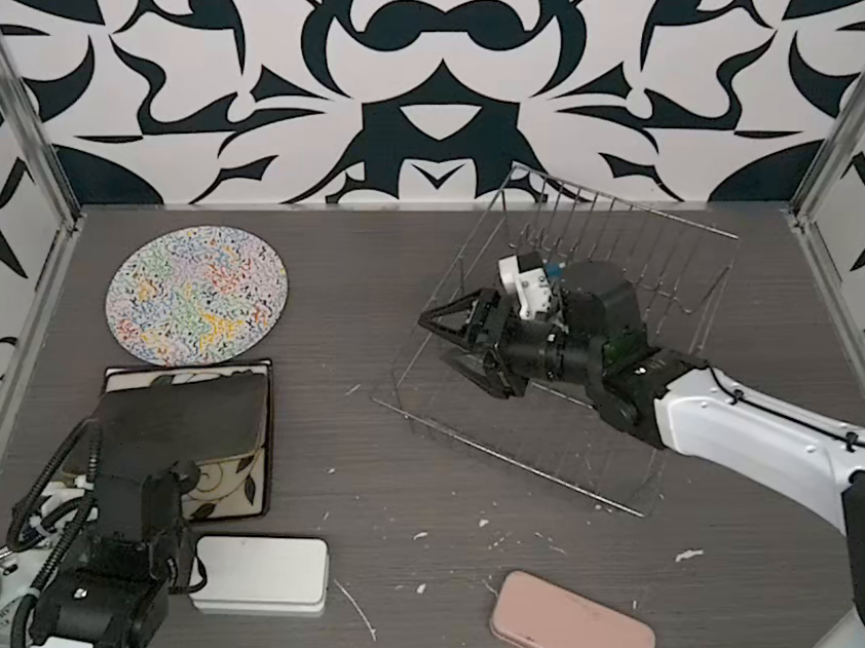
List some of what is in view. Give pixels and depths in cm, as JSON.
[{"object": "round speckled plate", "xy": [186, 296], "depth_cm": 112.8}, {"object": "pink rectangular case", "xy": [611, 645], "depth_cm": 80.2}]
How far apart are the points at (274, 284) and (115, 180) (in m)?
0.33
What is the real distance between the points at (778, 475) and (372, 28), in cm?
76.1
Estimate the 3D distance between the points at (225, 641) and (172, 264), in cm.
54.9
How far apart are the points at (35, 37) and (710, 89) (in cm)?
95.1
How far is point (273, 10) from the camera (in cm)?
102.7
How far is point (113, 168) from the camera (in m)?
1.22
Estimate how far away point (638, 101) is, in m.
1.16
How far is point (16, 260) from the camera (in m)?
1.15
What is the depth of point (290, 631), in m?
0.84
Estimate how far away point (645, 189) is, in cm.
126.8
